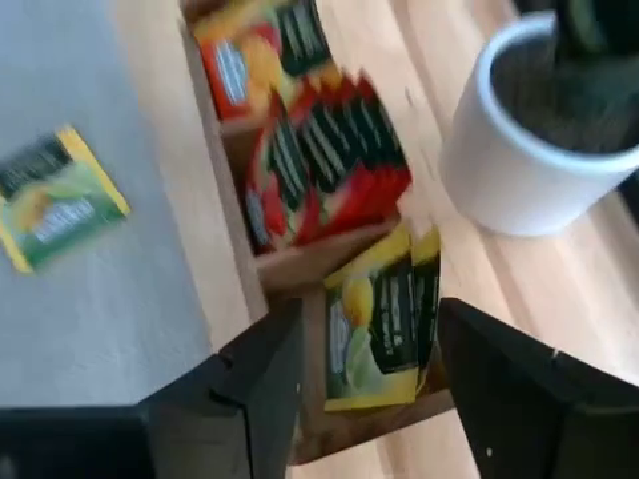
### Mirror this picture across its horizontal midline: is the white pot at [565, 133] now right or left of centre?
right

### For a narrow frame that holds only half the photo, right or left, which half should go in so the yellow-green sachet at [48, 200] is included?
left

